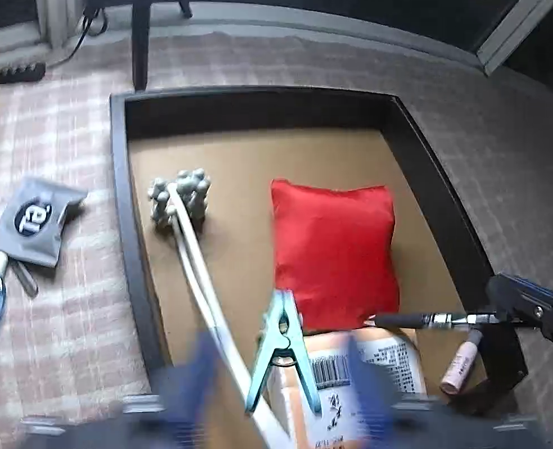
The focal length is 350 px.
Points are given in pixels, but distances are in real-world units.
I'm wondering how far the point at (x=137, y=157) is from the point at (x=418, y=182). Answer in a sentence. Measured in 3D, the distance from the point at (x=418, y=182) to the point at (x=137, y=157) is 29.9 centimeters.
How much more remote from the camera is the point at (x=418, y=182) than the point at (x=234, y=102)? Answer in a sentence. The range offset of the point at (x=418, y=182) beyond the point at (x=234, y=102) is 5.8 centimeters.
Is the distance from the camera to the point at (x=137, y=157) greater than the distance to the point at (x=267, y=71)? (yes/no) no
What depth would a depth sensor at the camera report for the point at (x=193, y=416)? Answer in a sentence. Seen from the camera, the point at (x=193, y=416) lies at a depth of 7.1 centimeters.
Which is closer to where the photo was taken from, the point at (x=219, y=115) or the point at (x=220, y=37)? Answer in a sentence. When the point at (x=219, y=115) and the point at (x=220, y=37) are compared by distance to the camera, the closer is the point at (x=219, y=115).
